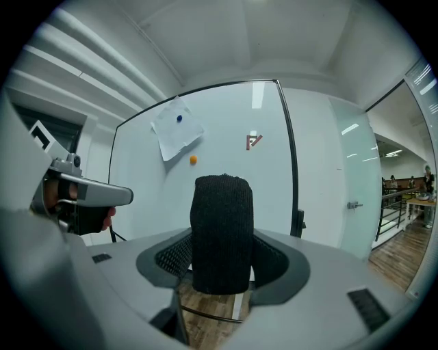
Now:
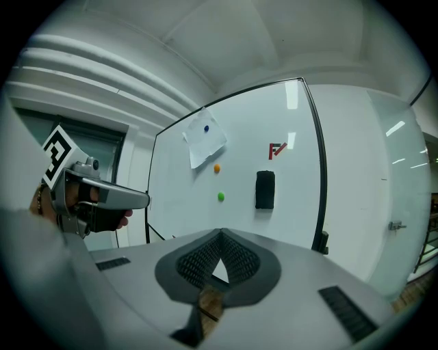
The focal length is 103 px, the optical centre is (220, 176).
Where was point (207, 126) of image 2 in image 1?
[180, 115]
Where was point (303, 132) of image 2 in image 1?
[276, 127]
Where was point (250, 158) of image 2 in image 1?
[228, 149]
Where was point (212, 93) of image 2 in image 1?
[179, 86]
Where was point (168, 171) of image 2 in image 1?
[133, 167]
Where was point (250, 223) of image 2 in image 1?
hidden
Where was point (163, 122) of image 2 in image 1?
[124, 113]
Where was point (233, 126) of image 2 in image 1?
[209, 118]
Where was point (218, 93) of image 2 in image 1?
[186, 87]
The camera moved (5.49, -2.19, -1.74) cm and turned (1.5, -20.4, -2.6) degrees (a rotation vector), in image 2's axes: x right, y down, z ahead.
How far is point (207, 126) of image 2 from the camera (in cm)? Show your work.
Match in image 1: (180, 115)
Lens distortion: too large to triangulate
Depth ≈ 49.5 cm
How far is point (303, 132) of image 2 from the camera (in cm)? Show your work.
Match in image 1: (276, 127)
Lens distortion: too large to triangulate
Depth ≈ 26.3 cm
